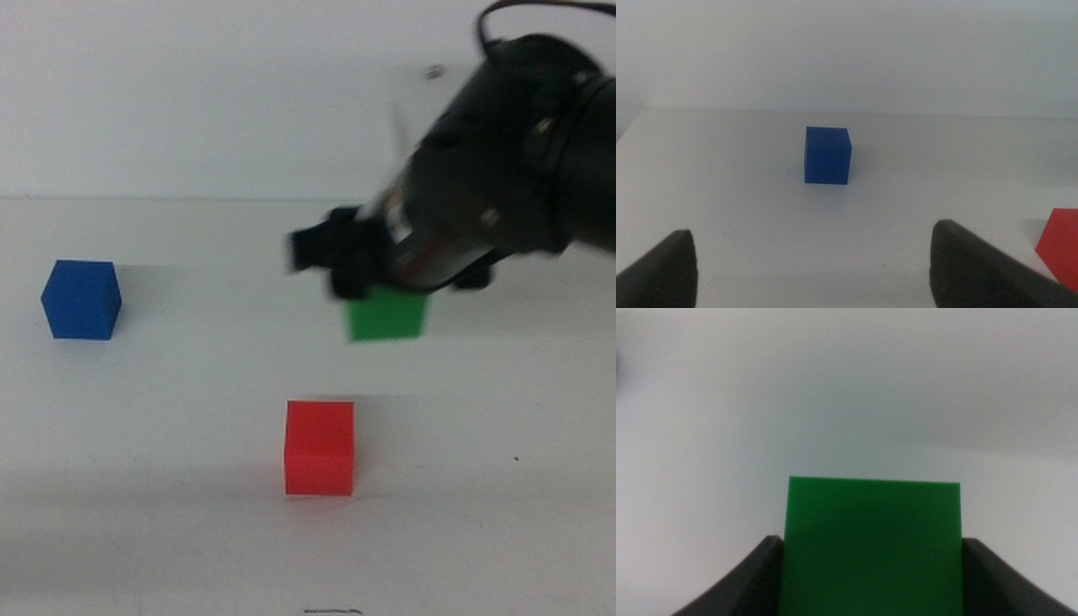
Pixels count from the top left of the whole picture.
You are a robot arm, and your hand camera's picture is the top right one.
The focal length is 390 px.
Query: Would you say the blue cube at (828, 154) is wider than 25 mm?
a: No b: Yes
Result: b: Yes
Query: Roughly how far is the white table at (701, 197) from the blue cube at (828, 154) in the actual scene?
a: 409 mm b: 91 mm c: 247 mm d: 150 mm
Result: d: 150 mm
